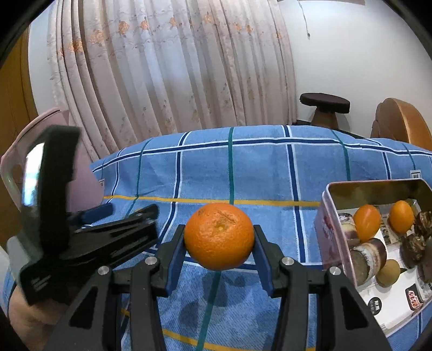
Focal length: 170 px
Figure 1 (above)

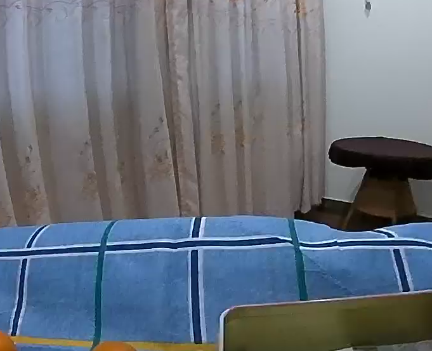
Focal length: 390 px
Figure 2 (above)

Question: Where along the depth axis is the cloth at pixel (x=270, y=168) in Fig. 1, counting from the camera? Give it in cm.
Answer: Its depth is about 19.7 cm.

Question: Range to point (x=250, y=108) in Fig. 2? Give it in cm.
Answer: 190.8 cm or so.

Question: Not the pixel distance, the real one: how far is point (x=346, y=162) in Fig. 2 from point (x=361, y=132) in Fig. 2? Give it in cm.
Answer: It's about 62.2 cm.

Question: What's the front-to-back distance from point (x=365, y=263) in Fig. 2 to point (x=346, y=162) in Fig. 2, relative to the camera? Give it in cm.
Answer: Around 164.9 cm deeper.

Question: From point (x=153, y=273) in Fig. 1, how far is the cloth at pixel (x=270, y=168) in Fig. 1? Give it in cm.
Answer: Estimated: 17.5 cm.

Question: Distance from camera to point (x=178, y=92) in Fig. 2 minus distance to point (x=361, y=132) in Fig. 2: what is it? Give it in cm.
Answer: About -95.2 cm.

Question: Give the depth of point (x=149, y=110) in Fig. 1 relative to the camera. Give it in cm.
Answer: It's about 81.2 cm away.

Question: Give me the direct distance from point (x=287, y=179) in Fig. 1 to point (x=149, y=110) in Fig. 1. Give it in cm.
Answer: They're about 88.6 cm apart.

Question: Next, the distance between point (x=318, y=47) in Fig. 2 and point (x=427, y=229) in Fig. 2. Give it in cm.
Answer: It comes to 223.8 cm.

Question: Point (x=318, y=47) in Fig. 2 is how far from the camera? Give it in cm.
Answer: Depth: 230.5 cm.

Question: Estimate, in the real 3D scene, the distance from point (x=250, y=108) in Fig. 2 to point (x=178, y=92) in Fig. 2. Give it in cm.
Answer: That's roughly 53.8 cm.

